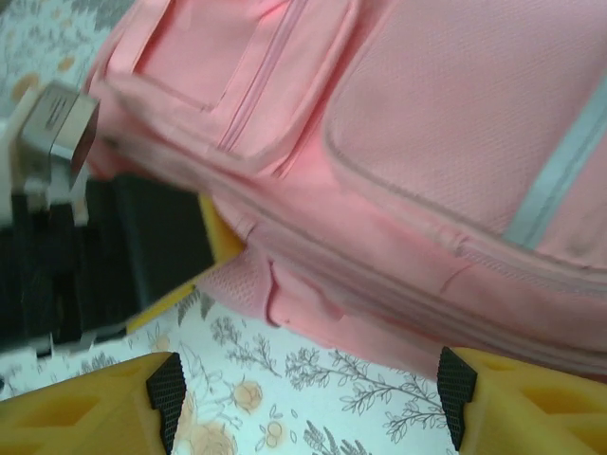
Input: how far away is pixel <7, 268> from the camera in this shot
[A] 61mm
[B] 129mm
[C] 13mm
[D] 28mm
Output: [B]
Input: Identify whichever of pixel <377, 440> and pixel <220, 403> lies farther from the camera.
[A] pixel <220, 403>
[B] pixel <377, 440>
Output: [A]
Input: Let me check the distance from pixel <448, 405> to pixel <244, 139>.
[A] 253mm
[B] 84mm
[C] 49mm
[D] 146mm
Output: [D]
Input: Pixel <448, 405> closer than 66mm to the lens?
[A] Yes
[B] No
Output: [B]
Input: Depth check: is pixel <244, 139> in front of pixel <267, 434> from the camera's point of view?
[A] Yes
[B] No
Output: [A]
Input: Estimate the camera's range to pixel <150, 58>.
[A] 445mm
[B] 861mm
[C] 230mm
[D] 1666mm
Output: [C]
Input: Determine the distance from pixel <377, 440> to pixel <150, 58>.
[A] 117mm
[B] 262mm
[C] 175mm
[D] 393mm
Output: [B]
